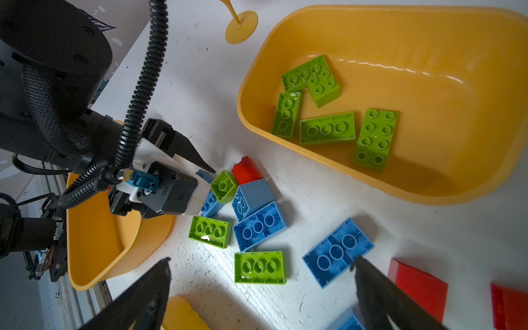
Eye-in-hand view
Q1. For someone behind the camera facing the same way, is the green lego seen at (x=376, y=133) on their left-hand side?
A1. no

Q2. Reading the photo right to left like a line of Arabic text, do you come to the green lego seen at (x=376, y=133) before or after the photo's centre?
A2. before

